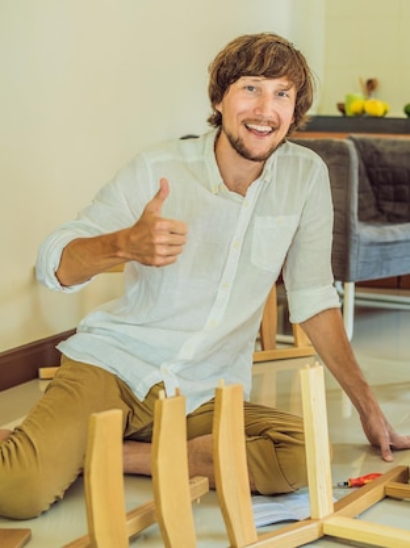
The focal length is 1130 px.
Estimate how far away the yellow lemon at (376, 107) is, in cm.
520.7
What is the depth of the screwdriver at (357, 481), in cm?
225.6
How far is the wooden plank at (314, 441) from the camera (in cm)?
178.6
